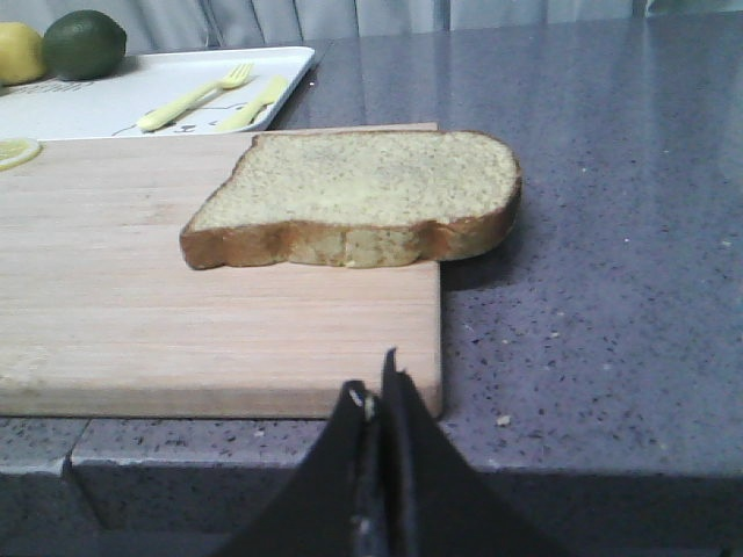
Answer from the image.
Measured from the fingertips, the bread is 152 mm away.
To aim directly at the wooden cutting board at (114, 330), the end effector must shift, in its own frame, down.
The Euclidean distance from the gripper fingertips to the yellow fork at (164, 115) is 409 mm.
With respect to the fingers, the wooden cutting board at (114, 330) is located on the left.
